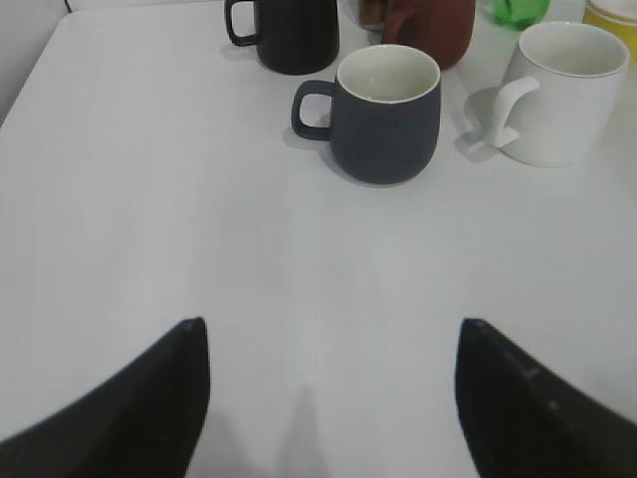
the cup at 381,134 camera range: 36 centimetres
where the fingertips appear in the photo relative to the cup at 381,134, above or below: Below
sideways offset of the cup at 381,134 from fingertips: Right by 4 centimetres
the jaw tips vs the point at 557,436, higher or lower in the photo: Higher
